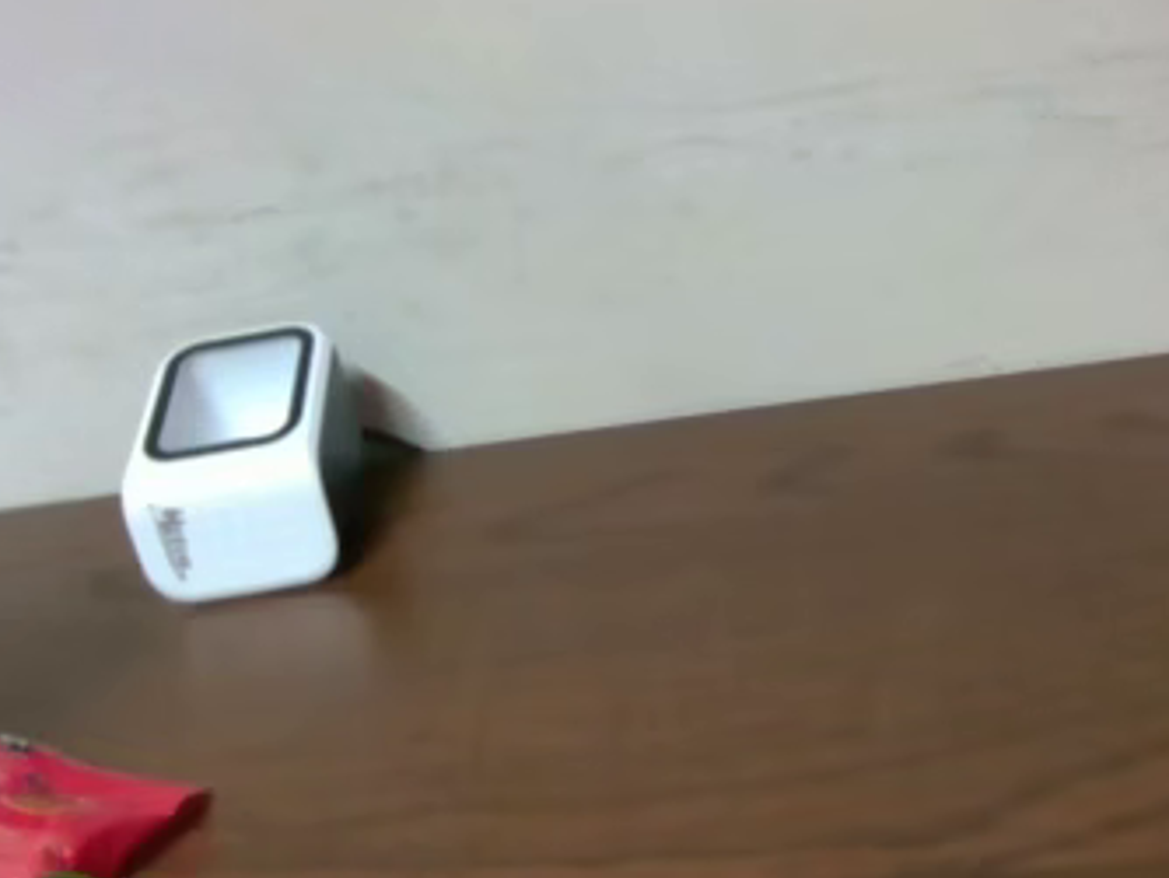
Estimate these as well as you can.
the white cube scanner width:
10 centimetres.
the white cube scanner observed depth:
48 centimetres.
